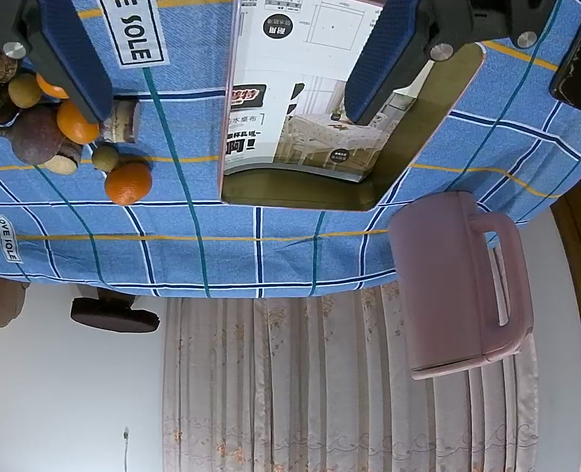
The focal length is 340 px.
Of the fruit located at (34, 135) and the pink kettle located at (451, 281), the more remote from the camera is the pink kettle.
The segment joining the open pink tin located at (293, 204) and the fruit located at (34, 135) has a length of 22.7 centimeters.
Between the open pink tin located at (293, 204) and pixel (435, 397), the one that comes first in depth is the open pink tin located at (293, 204).
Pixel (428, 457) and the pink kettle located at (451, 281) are 86.9 centimeters apart.
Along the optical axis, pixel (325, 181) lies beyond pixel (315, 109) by 7.1 centimeters.
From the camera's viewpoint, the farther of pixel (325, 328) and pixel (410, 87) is pixel (325, 328).
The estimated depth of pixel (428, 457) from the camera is 84.5 centimeters.
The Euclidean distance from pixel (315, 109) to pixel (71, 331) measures 263.9 centimeters.
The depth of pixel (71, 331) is 210.0 centimeters.
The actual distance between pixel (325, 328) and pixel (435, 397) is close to 55.3 centimeters.
